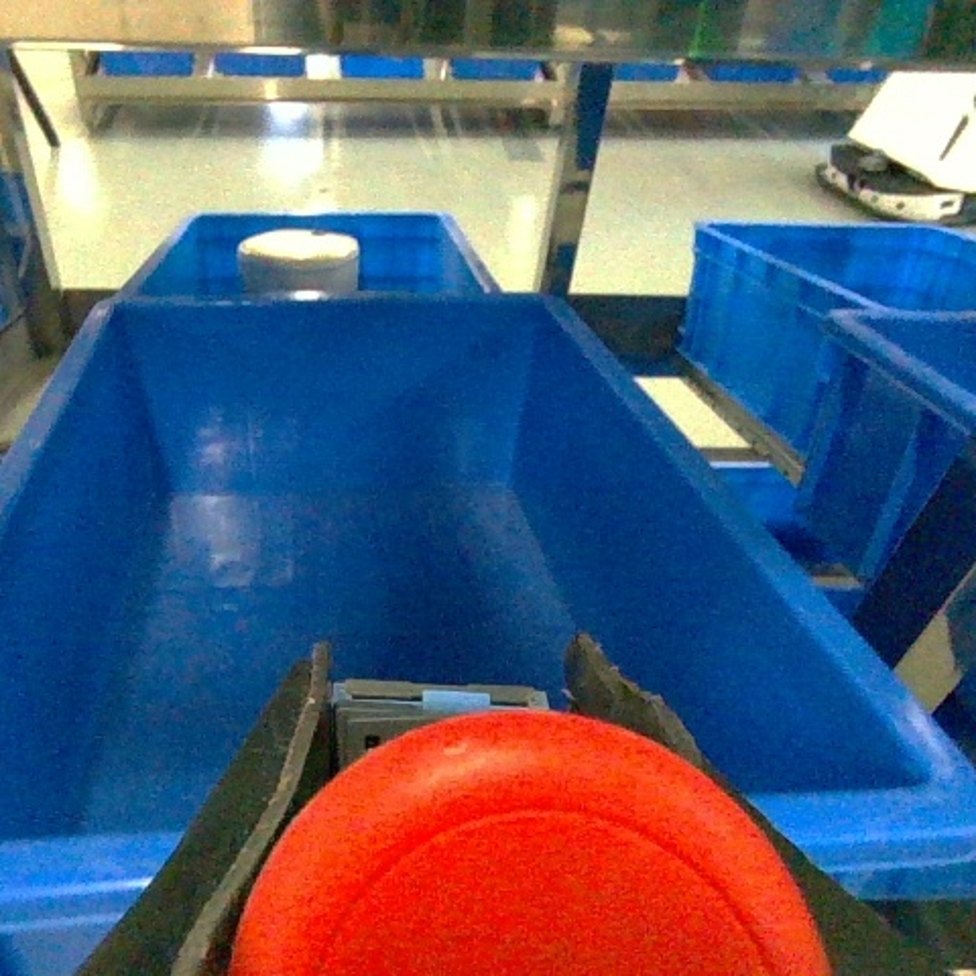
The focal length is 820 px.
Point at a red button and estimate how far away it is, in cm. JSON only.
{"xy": [531, 865], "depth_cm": 5.7}
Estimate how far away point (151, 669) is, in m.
0.54
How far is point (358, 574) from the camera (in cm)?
62.1
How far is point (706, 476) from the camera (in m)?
0.41
